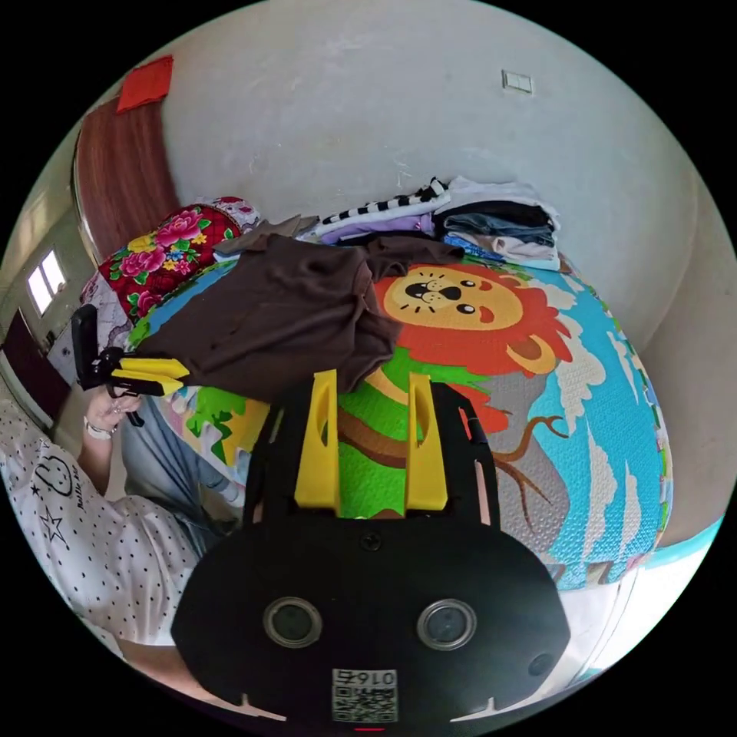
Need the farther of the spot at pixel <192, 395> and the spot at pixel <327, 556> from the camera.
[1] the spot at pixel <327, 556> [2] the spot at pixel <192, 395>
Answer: [2]
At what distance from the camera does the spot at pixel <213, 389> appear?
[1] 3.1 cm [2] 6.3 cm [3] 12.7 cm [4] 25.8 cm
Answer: [4]
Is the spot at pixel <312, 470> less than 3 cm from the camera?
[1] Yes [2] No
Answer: [2]
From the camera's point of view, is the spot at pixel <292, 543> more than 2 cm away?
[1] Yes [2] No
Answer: [1]
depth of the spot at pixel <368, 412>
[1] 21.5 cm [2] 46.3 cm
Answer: [1]
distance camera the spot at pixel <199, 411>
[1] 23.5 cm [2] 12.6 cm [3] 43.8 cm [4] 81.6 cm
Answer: [1]
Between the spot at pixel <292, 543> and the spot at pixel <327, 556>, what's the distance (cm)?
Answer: 1.0 cm
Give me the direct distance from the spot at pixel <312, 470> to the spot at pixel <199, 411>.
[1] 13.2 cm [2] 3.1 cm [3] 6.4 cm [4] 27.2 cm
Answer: [4]
